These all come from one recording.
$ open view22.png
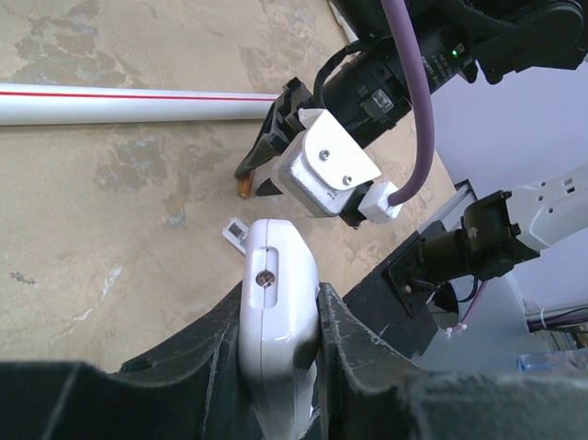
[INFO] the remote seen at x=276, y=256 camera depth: 11 centimetres
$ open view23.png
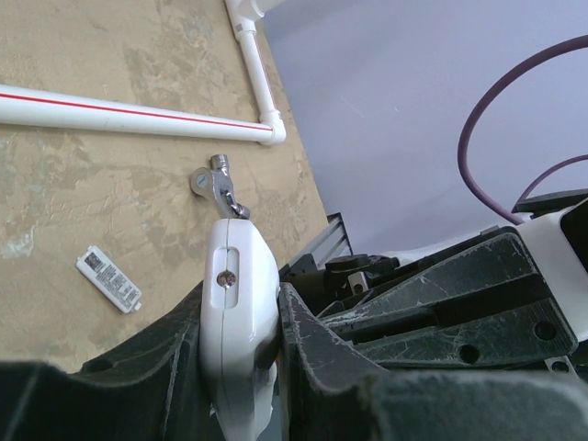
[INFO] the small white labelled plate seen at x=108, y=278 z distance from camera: 30 centimetres
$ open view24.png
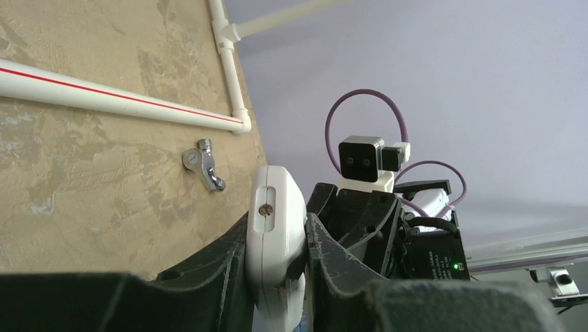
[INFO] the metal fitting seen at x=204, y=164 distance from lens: 41 centimetres
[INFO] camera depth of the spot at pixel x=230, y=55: 60 centimetres
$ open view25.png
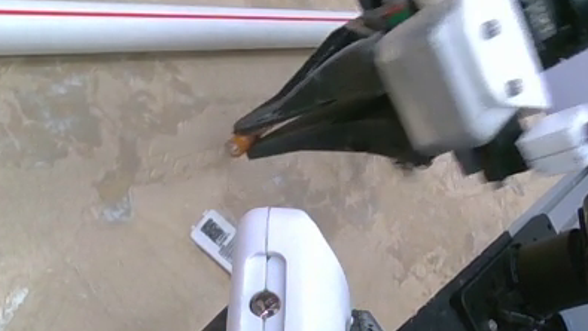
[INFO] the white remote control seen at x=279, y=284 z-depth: 11 centimetres
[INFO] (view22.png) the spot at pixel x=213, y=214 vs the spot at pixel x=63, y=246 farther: the spot at pixel x=213, y=214
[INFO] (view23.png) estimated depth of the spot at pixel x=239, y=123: 49 centimetres
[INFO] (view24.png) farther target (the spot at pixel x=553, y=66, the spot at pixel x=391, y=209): the spot at pixel x=553, y=66
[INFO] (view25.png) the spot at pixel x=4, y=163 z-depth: 29 centimetres
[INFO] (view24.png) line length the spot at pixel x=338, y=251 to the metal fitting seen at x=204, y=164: 35 centimetres
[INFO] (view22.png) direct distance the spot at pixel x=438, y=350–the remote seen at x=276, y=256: 47 centimetres
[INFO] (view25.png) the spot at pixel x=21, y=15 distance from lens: 30 centimetres
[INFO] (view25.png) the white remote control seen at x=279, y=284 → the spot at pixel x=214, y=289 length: 24 centimetres
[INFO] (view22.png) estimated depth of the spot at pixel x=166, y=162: 33 centimetres
